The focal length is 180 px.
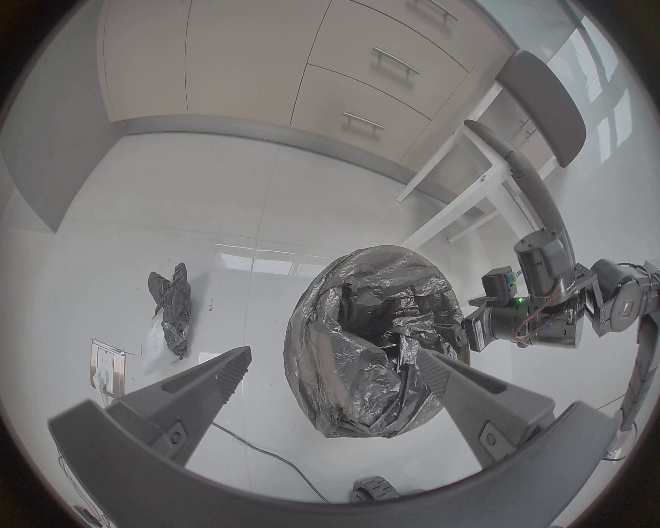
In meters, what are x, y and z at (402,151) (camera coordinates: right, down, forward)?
(0.290, -0.449, 0.601)

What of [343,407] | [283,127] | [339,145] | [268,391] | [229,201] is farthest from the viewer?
[339,145]

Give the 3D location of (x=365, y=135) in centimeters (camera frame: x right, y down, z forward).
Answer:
(13.2, -46.8, 55.0)

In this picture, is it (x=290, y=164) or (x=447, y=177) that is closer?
(x=290, y=164)

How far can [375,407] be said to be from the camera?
0.144 metres

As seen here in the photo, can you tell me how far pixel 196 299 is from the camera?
33.1cm

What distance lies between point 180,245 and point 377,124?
0.686 m

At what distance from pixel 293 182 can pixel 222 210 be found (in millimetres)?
251

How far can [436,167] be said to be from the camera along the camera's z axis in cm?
64.6

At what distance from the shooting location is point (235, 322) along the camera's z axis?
346 mm

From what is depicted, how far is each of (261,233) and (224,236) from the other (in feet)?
0.315

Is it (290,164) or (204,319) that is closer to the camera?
(204,319)

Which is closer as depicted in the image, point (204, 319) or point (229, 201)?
point (204, 319)

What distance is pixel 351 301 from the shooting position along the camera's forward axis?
0.664ft

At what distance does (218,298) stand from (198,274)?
0.248 ft

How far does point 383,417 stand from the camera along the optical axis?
0.458ft

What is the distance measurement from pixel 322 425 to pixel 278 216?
1.579ft

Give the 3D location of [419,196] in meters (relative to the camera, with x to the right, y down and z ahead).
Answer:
(0.468, -0.353, 0.826)

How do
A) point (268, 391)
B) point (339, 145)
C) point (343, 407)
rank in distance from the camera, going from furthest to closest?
point (339, 145) > point (268, 391) > point (343, 407)

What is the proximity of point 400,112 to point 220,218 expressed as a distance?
2.162 feet

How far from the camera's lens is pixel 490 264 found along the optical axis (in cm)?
89.8

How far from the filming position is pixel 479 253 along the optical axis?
872mm

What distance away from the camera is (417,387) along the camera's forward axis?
0.586 ft
